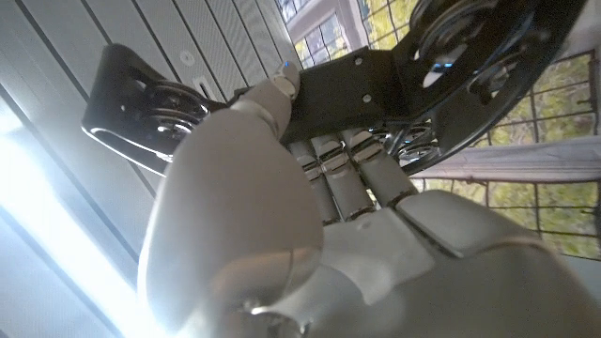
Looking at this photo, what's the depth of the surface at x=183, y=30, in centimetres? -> Around 117.1 centimetres
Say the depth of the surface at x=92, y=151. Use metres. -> Around 0.893 metres
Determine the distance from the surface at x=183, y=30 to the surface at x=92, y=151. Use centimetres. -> Around 74.9 centimetres
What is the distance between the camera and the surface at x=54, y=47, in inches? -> Around 33.6 inches
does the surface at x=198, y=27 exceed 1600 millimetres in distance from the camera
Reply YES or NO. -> NO
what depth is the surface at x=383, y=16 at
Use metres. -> Around 0.490 metres
